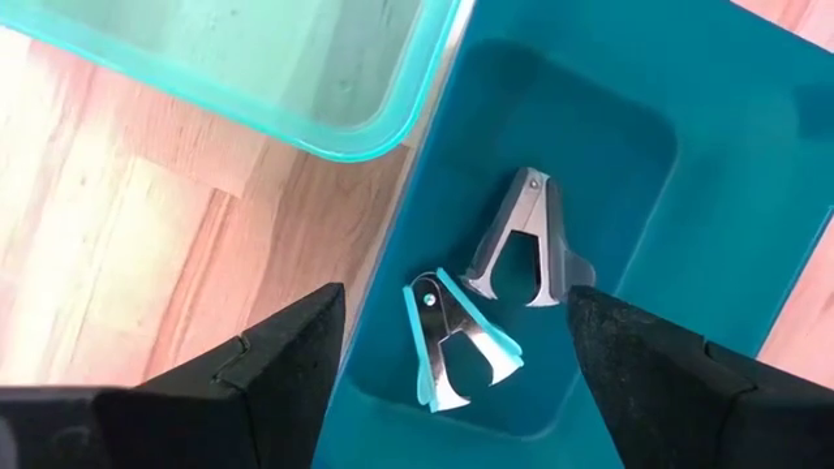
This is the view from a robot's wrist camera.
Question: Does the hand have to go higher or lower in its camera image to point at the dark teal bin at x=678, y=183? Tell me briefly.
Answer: Looks like up.

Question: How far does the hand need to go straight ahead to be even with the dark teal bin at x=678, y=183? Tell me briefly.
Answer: 0.090 metres or so.

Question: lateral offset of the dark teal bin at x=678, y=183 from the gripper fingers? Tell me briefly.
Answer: 0.106 metres to the right, approximately.

